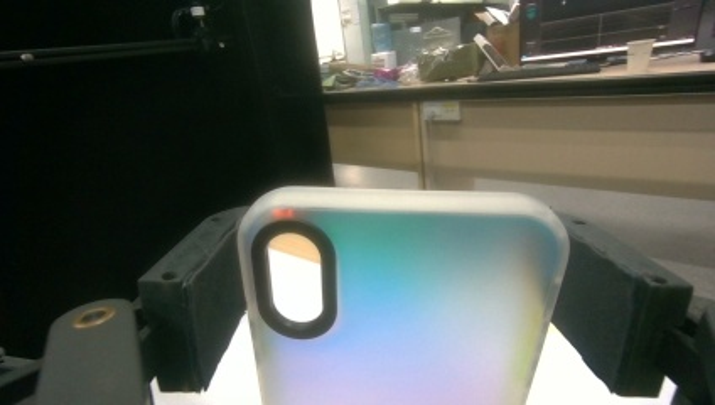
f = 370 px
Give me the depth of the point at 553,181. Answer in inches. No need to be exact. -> 60 in.
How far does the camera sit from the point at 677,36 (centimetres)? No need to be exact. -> 138 cm.
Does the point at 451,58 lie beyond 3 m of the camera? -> no
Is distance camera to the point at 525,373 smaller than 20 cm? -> yes
